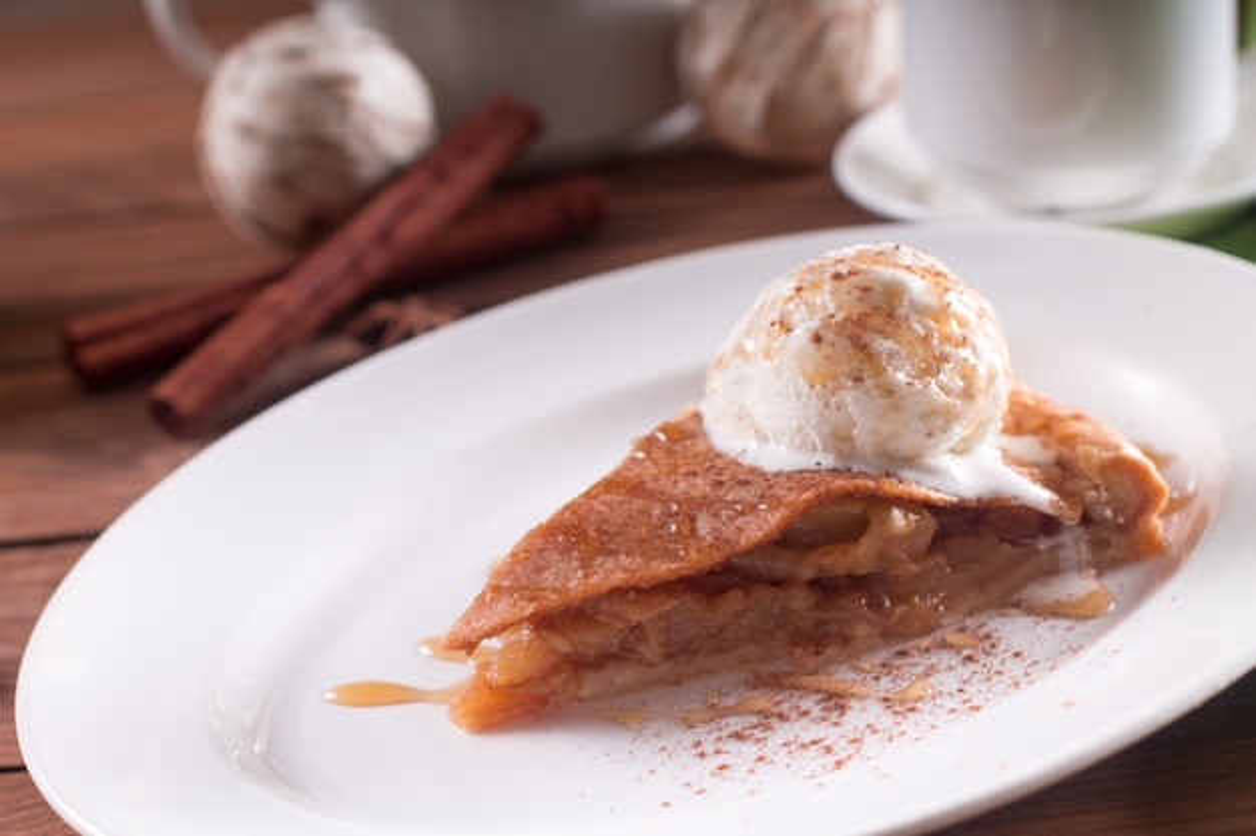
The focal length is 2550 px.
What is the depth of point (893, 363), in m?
0.415
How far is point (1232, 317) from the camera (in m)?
0.441
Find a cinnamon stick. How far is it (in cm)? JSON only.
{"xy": [442, 259], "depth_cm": 59.5}
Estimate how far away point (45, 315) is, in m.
0.613
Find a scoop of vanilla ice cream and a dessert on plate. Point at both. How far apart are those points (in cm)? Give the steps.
Scoop of vanilla ice cream: pixel (859, 365), depth ≈ 41.6 cm
Dessert on plate: pixel (811, 504), depth ≈ 41.1 cm
Gap across the image ≈ 2.4 cm
Depth gap = 41.6 - 41.1 = 0.5 cm
Distance = √(gap across the image² + depth gap²) = √(2.4² + 0.5²) = 2.5 cm
